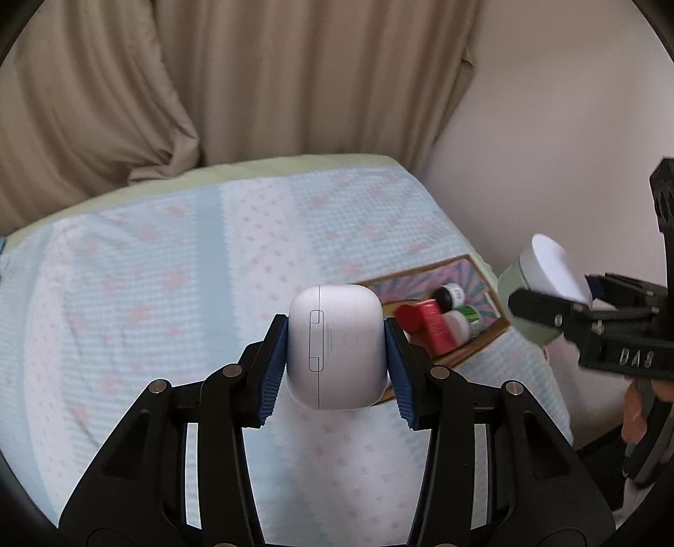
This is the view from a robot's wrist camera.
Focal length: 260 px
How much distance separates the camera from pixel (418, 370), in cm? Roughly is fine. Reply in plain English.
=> The distance between the lens and pixel (418, 370) is 8 centimetres.
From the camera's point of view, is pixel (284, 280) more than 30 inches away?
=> No.
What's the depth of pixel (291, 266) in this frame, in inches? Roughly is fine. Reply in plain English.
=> The camera sees pixel (291, 266) at a depth of 19 inches.
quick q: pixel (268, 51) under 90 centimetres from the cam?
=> Yes.
